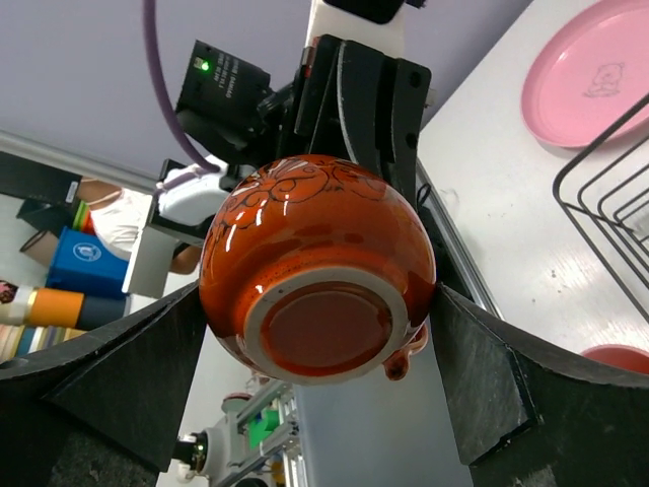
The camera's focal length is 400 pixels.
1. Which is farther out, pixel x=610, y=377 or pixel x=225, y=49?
pixel x=225, y=49
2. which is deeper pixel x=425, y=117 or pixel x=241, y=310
pixel x=425, y=117
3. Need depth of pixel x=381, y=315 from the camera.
0.126 m
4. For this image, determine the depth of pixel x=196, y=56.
0.247 m
